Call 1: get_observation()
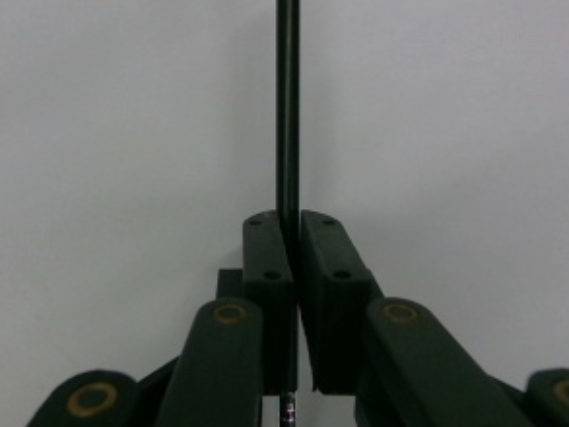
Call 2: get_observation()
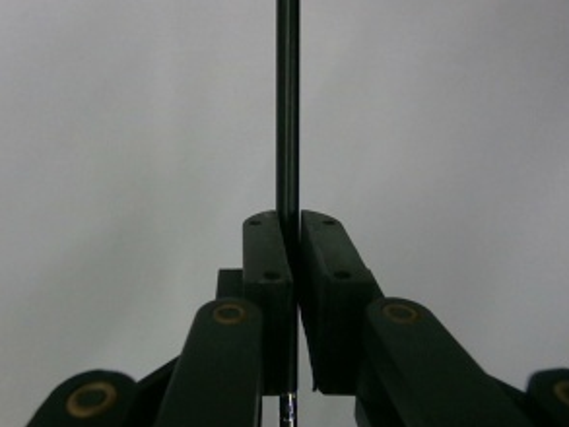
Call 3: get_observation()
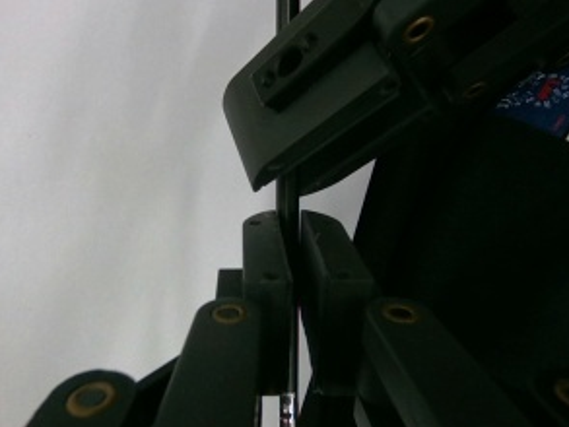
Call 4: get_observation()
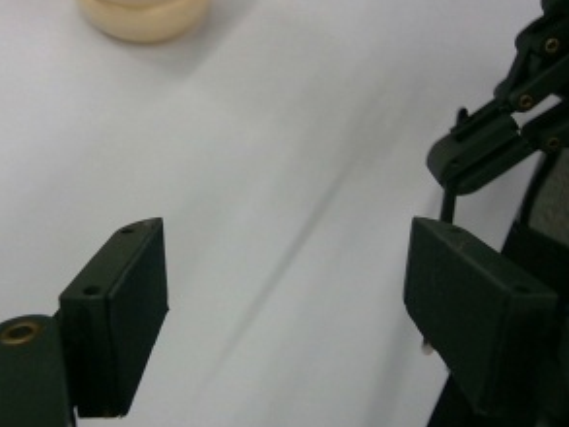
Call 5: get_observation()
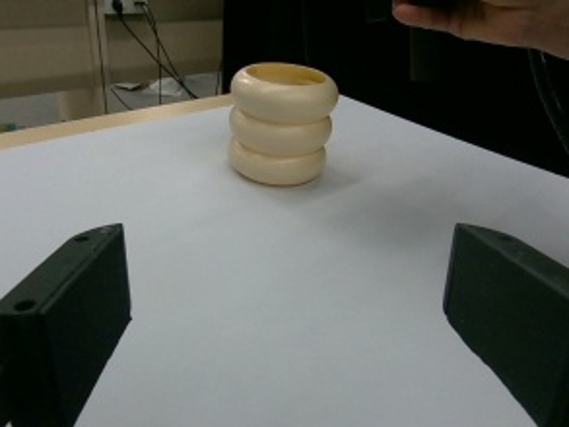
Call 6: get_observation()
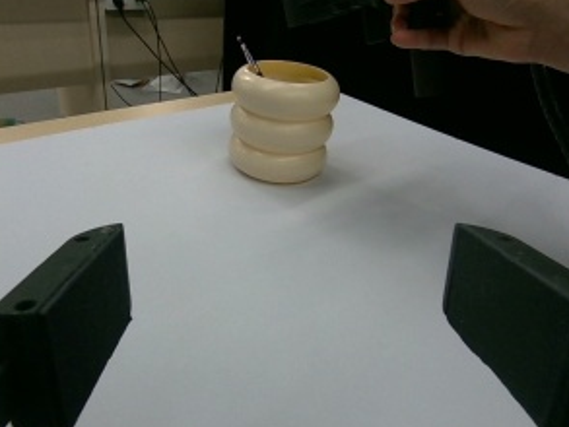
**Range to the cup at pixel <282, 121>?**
38.1 centimeters.

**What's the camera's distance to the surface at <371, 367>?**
25.1 centimeters.

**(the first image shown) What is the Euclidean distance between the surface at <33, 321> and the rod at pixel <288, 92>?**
10.1 centimeters.

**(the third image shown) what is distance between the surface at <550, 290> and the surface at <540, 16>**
14.3 centimeters.

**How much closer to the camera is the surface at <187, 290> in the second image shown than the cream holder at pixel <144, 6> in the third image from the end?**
11.3 centimeters.

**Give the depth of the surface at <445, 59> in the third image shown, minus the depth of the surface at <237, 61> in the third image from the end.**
-21.9 centimeters.

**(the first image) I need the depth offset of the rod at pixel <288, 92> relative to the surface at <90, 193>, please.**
-3.3 centimeters.

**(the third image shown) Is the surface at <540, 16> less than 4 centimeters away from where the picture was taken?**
Nope.

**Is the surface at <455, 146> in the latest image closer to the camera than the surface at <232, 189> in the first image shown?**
Nope.

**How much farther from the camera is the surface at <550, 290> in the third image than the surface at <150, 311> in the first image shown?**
7.0 centimeters.

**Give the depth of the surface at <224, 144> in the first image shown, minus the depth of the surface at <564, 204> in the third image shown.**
-6.9 centimeters.

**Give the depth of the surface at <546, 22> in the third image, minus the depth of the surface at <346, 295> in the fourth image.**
-16.8 centimeters.

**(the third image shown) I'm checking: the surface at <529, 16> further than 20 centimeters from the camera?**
Nope.

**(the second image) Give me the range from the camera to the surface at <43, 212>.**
16.5 centimeters.

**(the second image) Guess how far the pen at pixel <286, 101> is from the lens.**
9.3 centimeters.

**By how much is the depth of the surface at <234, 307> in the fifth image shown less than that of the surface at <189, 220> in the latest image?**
7.2 centimeters.

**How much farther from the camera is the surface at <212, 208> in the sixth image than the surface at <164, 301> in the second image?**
20.2 centimeters.

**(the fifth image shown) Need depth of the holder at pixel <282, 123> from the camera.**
38.3 centimeters.

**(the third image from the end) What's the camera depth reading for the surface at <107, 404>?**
7.1 centimeters.

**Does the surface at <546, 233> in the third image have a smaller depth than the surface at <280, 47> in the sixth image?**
Yep.

